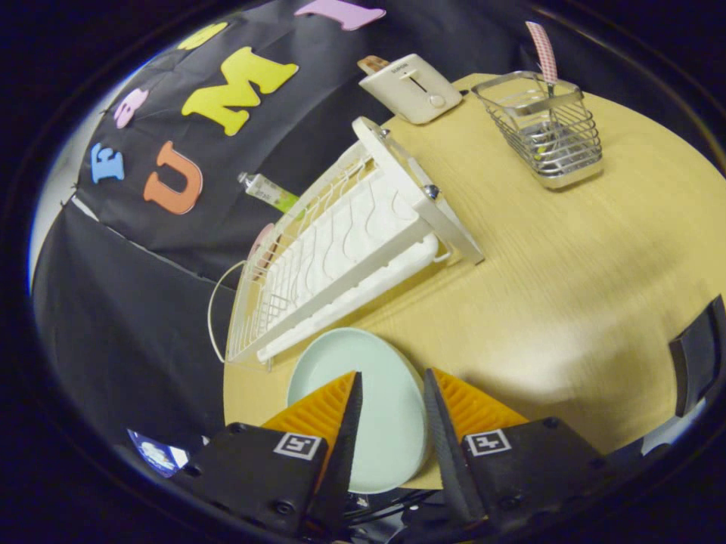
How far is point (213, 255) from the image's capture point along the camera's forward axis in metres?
0.972

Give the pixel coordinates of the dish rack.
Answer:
(341, 242)

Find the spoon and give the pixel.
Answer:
(544, 53)

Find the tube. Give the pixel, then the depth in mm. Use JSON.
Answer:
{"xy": [267, 191], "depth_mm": 509}

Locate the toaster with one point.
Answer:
[410, 88]

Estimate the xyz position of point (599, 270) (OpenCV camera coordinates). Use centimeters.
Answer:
(14.0, -0.3, 9.4)

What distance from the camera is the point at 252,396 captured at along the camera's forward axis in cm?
39.2

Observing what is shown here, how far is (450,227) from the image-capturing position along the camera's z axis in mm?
139

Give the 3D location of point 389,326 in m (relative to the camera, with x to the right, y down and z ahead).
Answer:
(0.024, 0.056, 0.215)

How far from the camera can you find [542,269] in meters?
0.128

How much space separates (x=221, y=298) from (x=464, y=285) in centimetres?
116.2

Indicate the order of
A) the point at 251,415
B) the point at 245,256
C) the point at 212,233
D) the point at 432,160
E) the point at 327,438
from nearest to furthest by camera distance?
the point at 327,438
the point at 432,160
the point at 251,415
the point at 212,233
the point at 245,256

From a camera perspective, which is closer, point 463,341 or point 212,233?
point 463,341

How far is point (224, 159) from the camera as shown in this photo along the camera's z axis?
0.652 metres

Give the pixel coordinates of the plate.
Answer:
(386,412)

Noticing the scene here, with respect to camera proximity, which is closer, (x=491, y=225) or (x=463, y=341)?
(x=463, y=341)

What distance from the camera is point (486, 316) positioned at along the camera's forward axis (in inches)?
5.75

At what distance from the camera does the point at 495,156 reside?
0.215 m

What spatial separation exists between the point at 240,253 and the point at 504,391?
43.42 inches

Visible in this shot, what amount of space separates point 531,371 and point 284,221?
0.393 meters

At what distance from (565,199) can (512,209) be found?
0.049 m

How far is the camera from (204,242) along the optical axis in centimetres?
90.8

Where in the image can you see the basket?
(545, 132)
